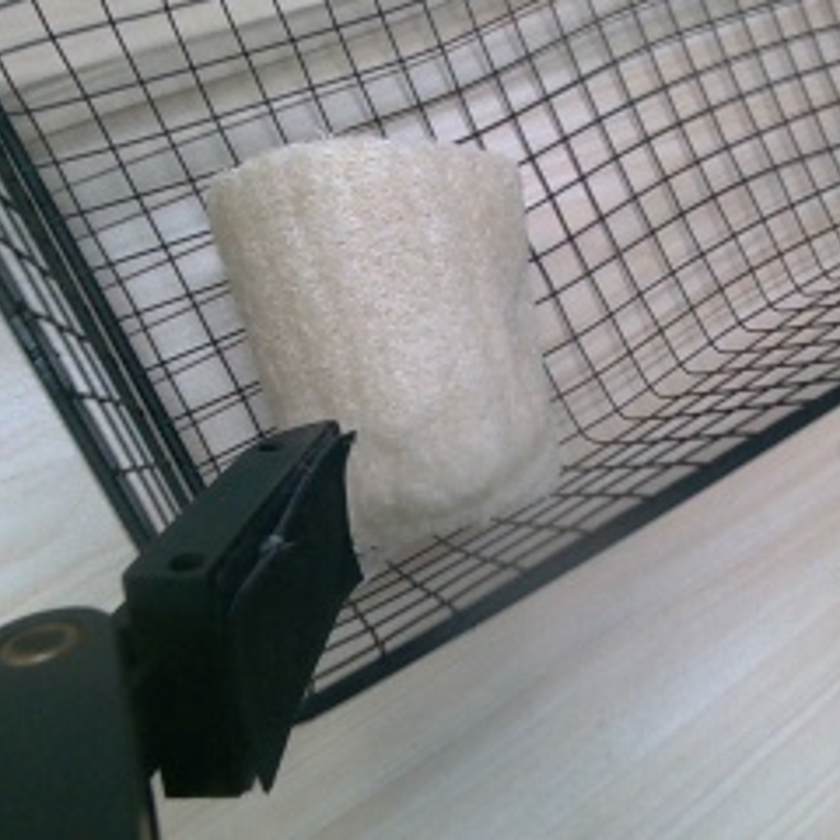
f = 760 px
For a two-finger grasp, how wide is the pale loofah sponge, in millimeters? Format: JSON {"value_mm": 54}
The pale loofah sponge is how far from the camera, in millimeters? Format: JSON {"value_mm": 136}
